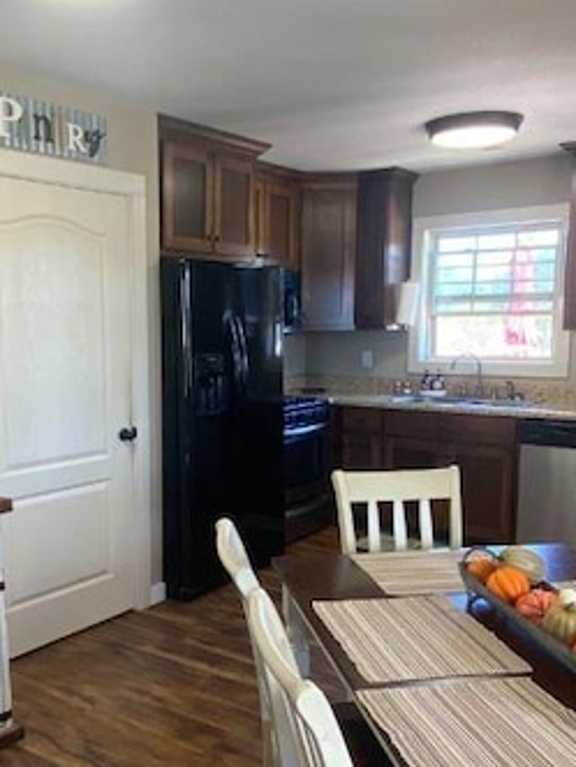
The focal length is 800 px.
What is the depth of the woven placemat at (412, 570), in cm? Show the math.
Endpoints: (347, 559), (462, 559)
Real span ≈ 30.2 cm
Span in the image = 462 - 347 = 115 px
Distance = focal length × real span / span in the image = 800 × 30.2 / 115 = 210.1 cm
